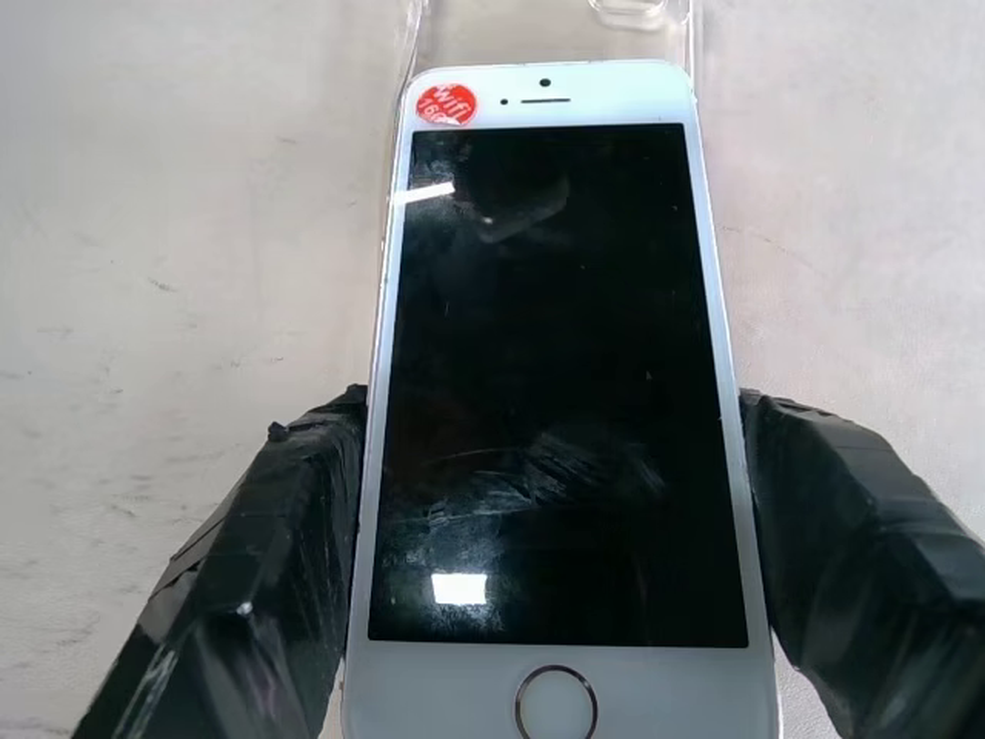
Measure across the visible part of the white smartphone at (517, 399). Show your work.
True size ≈ 5.6 cm
Edge pixels: (370, 399), (736, 399)
Size in pixels = 736 - 370 = 366 px
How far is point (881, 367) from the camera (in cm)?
12.2
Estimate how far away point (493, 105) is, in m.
0.12
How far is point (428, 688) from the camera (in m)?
0.08
